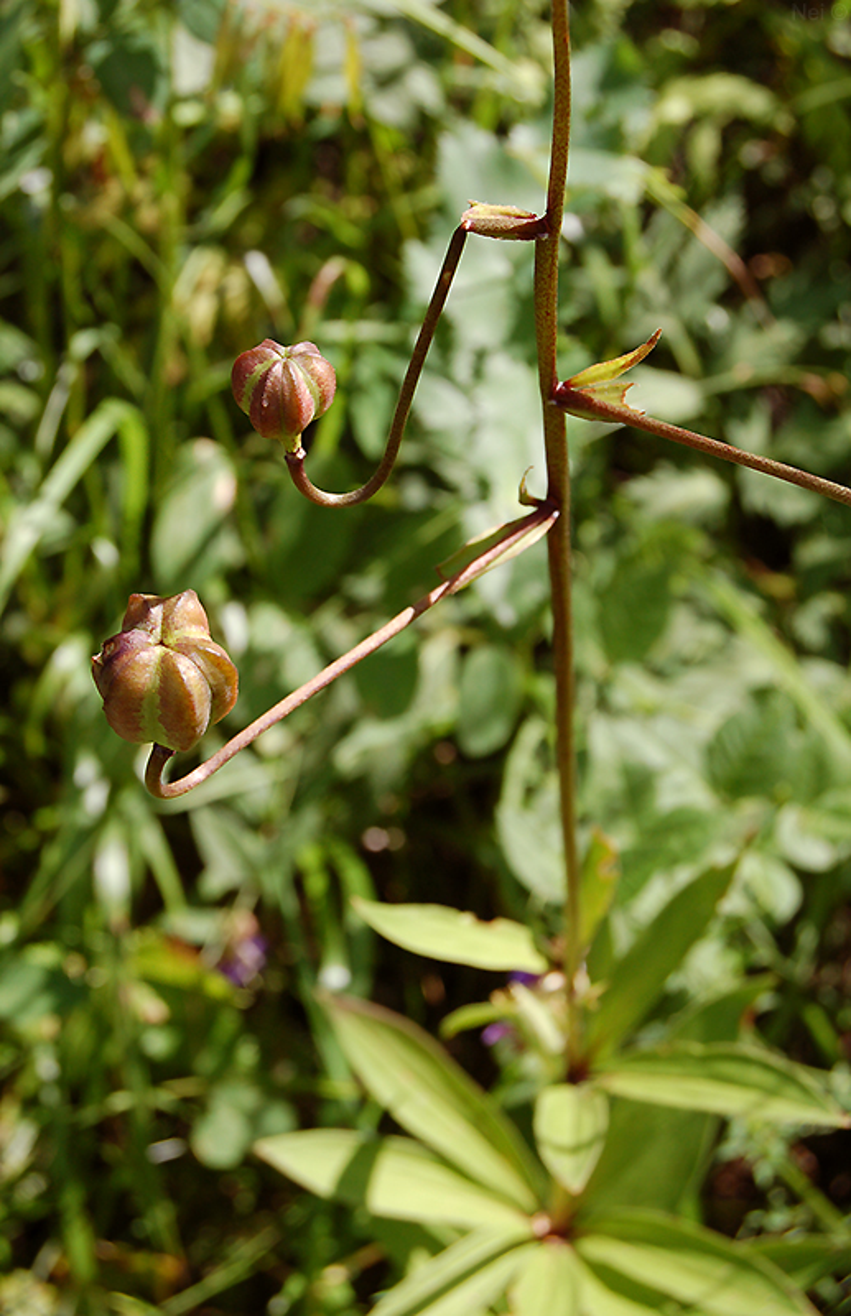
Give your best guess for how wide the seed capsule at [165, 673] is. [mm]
Approx. 21 millimetres
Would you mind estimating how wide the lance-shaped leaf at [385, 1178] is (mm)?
Approx. 18 millimetres
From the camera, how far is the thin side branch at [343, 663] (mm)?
Approx. 230 millimetres
